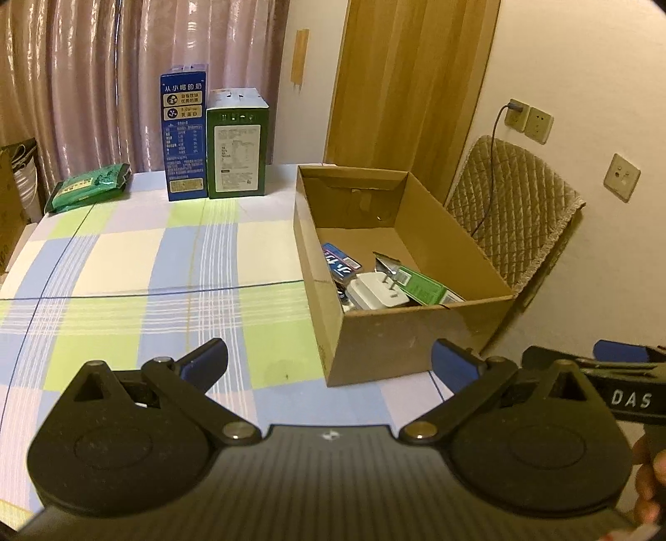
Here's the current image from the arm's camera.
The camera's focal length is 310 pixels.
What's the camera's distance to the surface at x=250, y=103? 56 centimeters
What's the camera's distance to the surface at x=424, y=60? 72 centimeters
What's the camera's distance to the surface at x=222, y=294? 44 centimeters
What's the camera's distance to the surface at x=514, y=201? 74 centimeters
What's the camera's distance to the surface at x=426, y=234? 52 centimeters
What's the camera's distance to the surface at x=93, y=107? 104 centimeters
